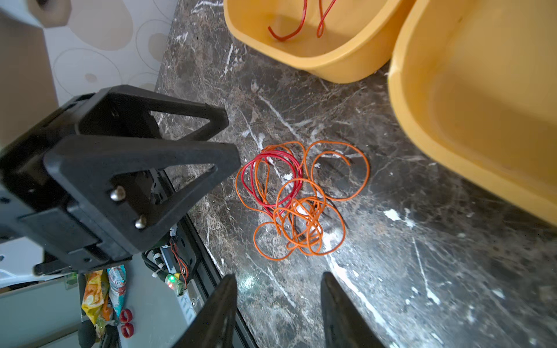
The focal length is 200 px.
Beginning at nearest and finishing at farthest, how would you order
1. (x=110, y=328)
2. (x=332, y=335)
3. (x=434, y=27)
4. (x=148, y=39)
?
(x=332, y=335) < (x=434, y=27) < (x=148, y=39) < (x=110, y=328)

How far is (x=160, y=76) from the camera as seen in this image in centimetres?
41.8

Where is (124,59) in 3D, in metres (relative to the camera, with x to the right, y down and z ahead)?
(-0.338, -0.233, 0.426)

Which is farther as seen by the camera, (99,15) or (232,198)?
(99,15)

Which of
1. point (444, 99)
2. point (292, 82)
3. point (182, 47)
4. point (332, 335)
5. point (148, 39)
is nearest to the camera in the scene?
point (332, 335)

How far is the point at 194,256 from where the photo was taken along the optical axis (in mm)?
305

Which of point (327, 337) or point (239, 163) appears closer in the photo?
point (327, 337)

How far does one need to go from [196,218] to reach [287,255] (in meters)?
0.185

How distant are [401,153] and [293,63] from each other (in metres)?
0.102

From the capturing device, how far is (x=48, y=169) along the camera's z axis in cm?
7.5

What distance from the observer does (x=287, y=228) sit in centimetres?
21.2

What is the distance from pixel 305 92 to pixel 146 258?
0.401 m

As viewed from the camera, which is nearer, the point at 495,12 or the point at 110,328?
the point at 495,12

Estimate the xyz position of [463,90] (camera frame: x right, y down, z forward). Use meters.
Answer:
(0.119, -0.050, 0.125)

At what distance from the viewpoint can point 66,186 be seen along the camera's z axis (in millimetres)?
80

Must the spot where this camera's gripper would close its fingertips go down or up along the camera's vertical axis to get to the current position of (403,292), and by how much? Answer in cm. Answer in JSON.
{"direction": "down", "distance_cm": 3.4}

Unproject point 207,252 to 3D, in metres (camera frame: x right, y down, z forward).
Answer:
(-0.112, 0.117, 0.304)

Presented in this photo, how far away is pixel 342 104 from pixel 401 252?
12.4 cm

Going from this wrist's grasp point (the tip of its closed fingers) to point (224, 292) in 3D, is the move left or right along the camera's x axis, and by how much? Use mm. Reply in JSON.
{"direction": "left", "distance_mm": 21}

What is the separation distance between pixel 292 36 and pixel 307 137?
0.335 ft

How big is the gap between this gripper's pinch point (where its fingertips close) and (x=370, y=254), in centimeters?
10.2

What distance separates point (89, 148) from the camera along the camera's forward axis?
84 mm

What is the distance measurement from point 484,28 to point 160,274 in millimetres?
470

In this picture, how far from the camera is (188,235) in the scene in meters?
0.323

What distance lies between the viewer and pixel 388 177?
0.154 meters

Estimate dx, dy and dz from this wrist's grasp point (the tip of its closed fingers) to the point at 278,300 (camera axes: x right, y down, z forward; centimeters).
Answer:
(0.0, 8.3, 12.3)

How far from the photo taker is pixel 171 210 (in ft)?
0.378
